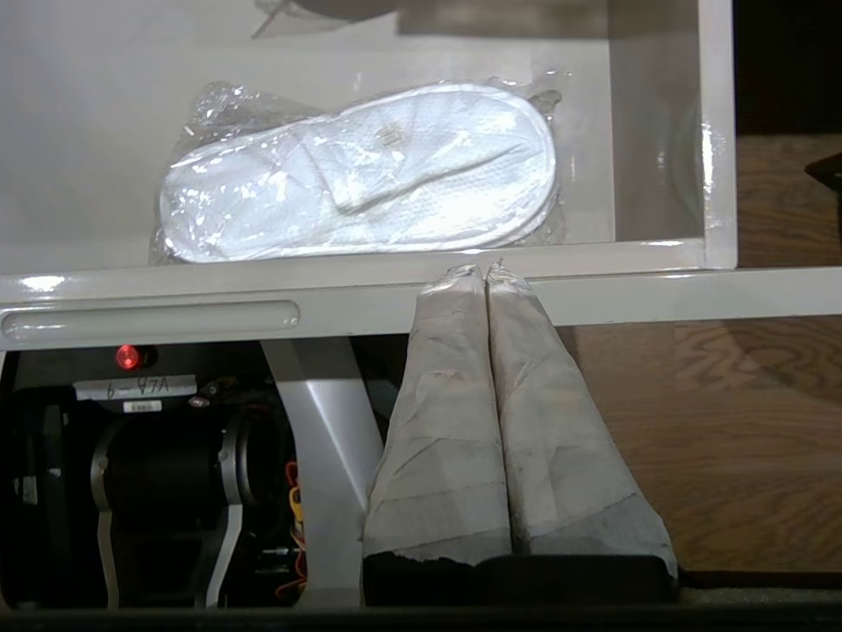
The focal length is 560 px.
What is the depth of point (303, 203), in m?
0.371
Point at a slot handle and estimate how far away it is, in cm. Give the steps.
Pixel: (150, 319)
Opposite edges: (2, 331), (299, 318)
Span in the image = sqrt((299 - 2)**2 + (331 - 318)**2) = 297 px
Real span ~ 11.7 cm
Distance = focal length * real span / span in the image = 560 * 11.7 / 297 = 22.1 cm
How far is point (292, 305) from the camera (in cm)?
21.3
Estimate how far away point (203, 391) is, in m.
0.579
